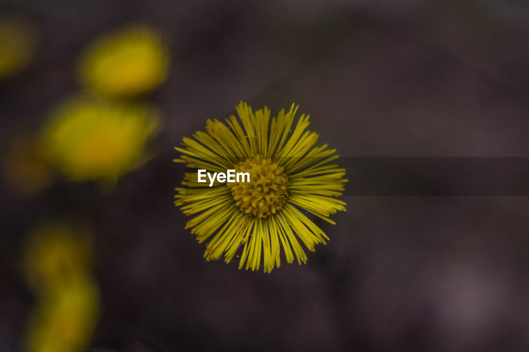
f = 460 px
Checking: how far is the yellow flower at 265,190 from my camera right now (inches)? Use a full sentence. The estimated depth of the yellow flower at 265,190 from the camera is 2.8 in.
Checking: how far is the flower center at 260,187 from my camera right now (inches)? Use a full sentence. The estimated depth of the flower center at 260,187 from the camera is 2.8 in.
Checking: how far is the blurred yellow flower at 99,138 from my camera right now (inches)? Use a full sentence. The estimated depth of the blurred yellow flower at 99,138 from the camera is 3.6 in.
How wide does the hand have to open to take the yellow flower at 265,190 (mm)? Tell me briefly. The yellow flower at 265,190 has a width of 26 mm.
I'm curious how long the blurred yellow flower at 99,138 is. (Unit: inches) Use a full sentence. The actual length of the blurred yellow flower at 99,138 is close to 0.9 in.
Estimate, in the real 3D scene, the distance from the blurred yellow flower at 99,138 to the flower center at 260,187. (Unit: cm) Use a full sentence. distance from the blurred yellow flower at 99,138 to the flower center at 260,187 is roughly 4.1 cm
